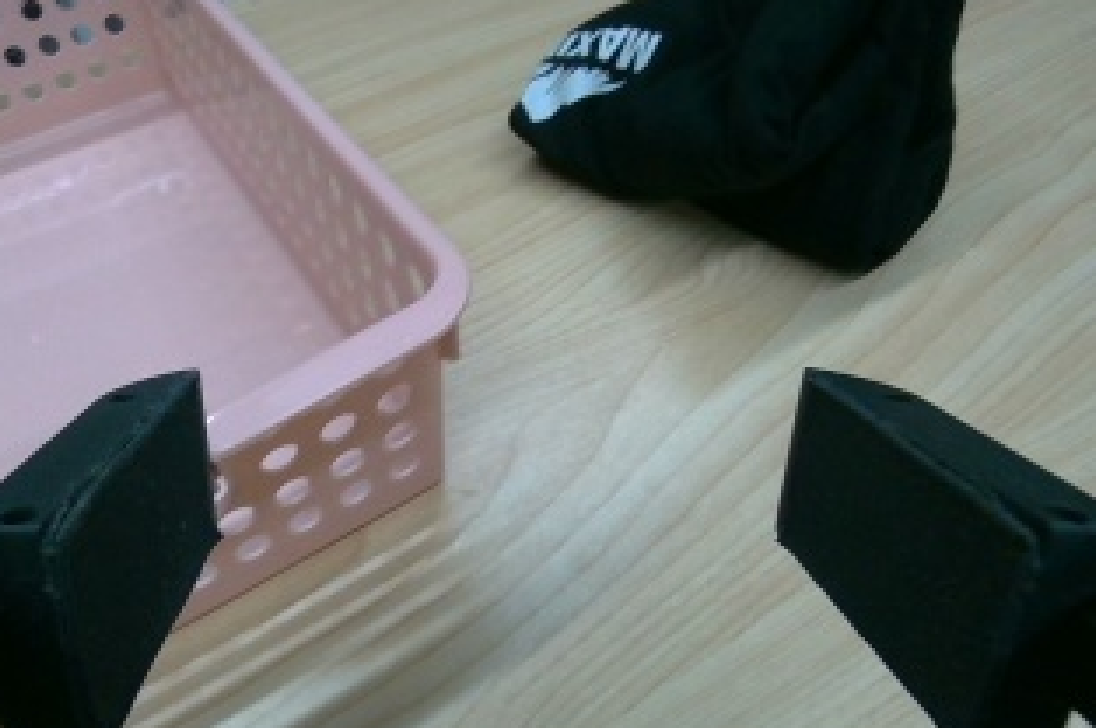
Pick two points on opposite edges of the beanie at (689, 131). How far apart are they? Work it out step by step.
Real size ≈ 14.9 cm
Opposite edges: (516, 131), (954, 131)
Size in the image = 954 - 516 = 438 px
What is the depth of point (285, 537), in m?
0.199
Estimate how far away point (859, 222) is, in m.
0.249
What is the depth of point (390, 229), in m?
0.182
